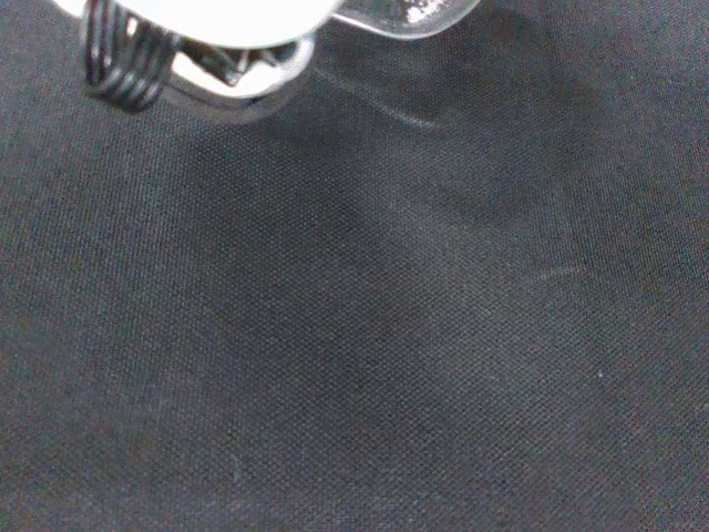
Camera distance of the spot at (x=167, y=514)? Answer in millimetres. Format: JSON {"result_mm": 103}
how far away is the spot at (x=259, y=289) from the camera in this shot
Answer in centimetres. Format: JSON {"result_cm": 12.1}
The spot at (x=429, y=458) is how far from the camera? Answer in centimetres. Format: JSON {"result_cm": 11.4}
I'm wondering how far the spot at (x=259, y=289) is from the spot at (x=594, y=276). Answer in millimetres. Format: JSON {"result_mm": 66}
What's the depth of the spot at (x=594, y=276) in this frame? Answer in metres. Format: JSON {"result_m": 0.135}
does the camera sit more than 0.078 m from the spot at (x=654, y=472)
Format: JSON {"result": true}
